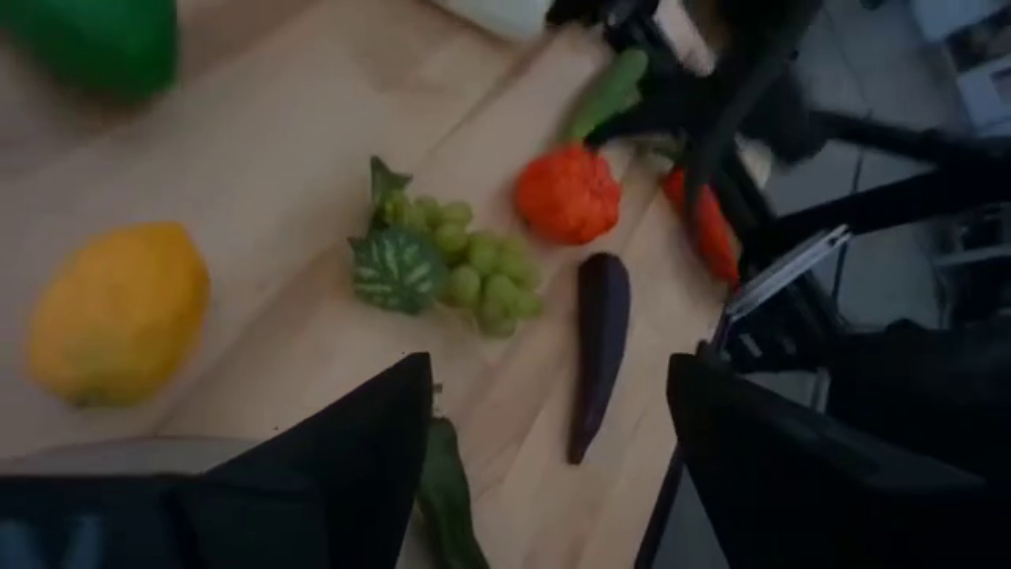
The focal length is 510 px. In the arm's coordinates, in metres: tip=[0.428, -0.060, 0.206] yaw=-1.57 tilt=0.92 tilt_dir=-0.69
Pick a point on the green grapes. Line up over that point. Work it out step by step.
Green grapes: pixel (469, 275)
Where the gripper would land: (270, 422)
Offset right in the image ≈ 0.083 m
Offset up in the image ≈ 0.083 m
Image right, in the arm's axes = (cos(yaw), sin(yaw)) = (cos(-1.57), sin(-1.57)) = (0.001, -1.000)
Image up, in the arm's axes = (-sin(yaw), cos(yaw)) = (1.000, 0.001)
Move = offset right * image right + offset up * image up = 0.083 * (0.001, -1.000) + 0.083 * (1.000, 0.001) = (0.083, -0.083) m
Target = tip + move = (0.428, -0.060) + (0.083, -0.083) = (0.511, -0.143) m
Distance to move = sqrt(0.083^2 + (-0.083)^2) = 0.117 m
Lined up before the move (within 0.02 m)? 0.117 >= 0.02, so no
